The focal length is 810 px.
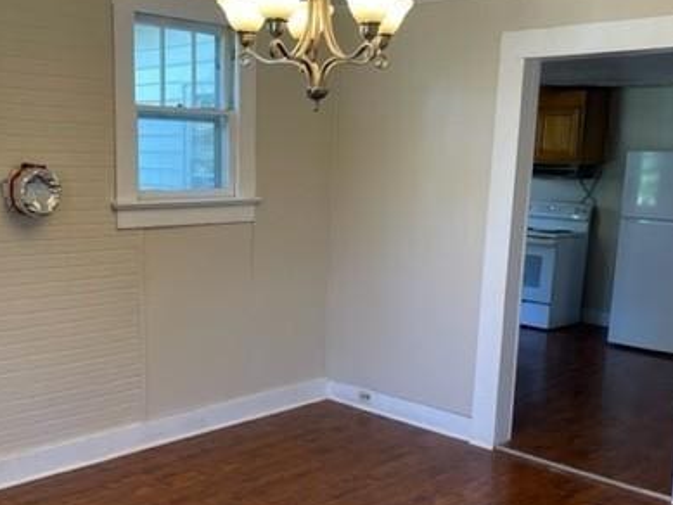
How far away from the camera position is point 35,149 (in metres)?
3.57

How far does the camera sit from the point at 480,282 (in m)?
4.38

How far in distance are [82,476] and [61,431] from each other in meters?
0.24

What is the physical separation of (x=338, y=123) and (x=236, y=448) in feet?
6.68

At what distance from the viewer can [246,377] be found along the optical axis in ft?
15.3

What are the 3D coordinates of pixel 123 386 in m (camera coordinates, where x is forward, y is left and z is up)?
(4.03, 1.09, -0.69)

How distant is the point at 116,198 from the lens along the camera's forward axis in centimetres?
389

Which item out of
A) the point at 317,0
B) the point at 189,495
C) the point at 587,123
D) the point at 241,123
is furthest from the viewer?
the point at 587,123

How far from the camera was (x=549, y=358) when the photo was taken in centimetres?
634

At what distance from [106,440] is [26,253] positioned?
105 cm

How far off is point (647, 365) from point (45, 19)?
4.90 meters

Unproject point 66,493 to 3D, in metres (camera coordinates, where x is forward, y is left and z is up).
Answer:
(3.55, 1.23, -1.10)

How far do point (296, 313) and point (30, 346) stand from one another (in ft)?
5.70

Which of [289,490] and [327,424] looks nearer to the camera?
[289,490]

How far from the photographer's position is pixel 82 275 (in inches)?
150

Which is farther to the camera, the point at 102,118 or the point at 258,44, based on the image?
the point at 258,44

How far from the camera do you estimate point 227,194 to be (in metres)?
4.46

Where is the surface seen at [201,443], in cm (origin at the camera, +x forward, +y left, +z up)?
(425, 73, -103)

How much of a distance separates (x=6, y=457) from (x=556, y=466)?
270 cm

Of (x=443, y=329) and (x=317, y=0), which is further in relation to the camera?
(x=443, y=329)

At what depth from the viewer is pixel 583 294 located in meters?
7.76

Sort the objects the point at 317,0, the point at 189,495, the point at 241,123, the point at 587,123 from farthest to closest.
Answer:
the point at 587,123 > the point at 241,123 > the point at 189,495 > the point at 317,0

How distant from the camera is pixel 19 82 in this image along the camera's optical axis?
350cm
